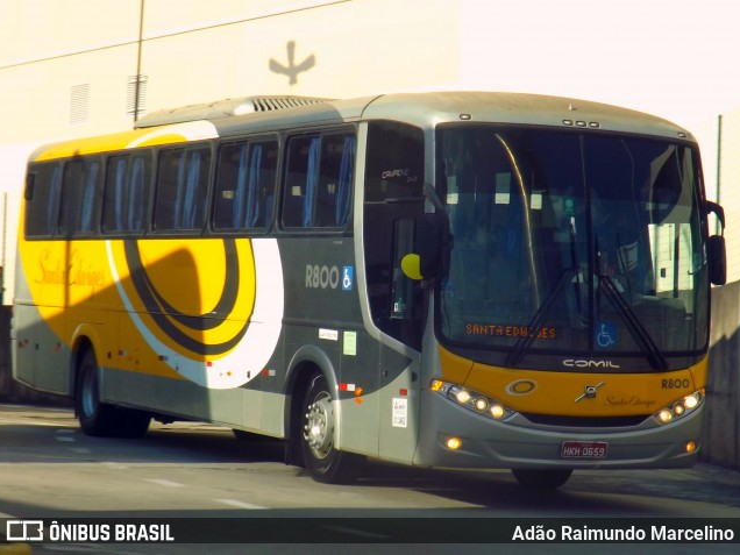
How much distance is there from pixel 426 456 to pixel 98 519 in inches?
105

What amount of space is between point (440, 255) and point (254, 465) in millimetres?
4331

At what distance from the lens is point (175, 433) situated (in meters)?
20.5

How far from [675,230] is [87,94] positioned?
30.3 m

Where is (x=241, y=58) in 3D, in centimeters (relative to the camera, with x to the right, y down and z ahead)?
(-277, -470, 3656)

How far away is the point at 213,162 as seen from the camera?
16797mm

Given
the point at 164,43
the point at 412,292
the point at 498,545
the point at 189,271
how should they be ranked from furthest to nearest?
the point at 164,43 > the point at 189,271 > the point at 412,292 > the point at 498,545

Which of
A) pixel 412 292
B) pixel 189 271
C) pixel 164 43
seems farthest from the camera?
pixel 164 43

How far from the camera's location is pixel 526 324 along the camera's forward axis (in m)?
12.7

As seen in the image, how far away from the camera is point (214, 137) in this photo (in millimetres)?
16844

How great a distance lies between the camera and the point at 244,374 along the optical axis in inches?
623

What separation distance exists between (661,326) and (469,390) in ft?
5.43

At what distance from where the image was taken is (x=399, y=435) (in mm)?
13133

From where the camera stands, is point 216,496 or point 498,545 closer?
point 498,545

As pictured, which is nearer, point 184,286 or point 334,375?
point 334,375

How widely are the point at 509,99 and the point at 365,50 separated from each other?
64.4ft

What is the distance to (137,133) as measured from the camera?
1894 cm

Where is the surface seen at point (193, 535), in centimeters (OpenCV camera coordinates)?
(-112, 164, 1080)

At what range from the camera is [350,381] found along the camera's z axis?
13938 millimetres

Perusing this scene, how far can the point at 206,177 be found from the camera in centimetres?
1689

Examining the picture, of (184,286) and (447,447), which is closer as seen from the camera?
(447,447)

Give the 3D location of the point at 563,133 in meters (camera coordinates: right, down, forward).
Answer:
(1.51, -1.12, 13.25)

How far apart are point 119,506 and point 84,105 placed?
101 feet
